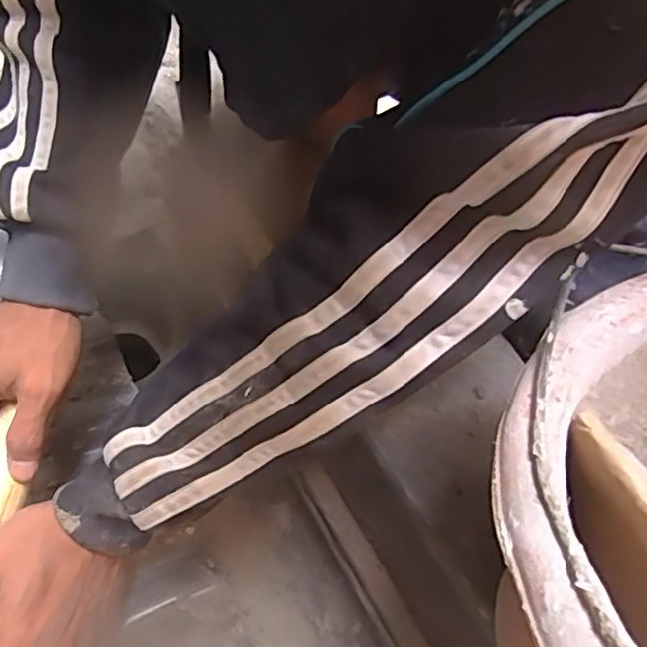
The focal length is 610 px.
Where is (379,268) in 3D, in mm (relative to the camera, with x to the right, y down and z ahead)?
(19, -21, 263)

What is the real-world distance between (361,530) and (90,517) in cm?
20.0

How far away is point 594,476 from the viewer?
0.807 feet

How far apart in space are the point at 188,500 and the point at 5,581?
0.11 metres

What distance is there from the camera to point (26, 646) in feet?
0.91

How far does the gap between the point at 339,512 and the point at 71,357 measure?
0.22 meters

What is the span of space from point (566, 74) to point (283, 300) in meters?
0.13

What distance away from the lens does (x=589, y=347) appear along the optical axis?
0.26 metres

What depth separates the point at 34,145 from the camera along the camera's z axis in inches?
12.98

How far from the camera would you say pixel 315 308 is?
278 millimetres

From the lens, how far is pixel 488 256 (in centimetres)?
26.5

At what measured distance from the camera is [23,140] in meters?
0.34

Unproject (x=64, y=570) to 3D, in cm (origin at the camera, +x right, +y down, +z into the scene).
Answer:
(-14.0, 13.4, 29.8)

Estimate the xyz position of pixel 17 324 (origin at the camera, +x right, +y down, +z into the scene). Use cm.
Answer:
(-17.4, 0.0, 31.9)

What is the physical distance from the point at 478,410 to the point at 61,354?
0.26 metres

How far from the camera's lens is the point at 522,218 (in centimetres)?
24.4

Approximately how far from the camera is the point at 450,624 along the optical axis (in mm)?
374
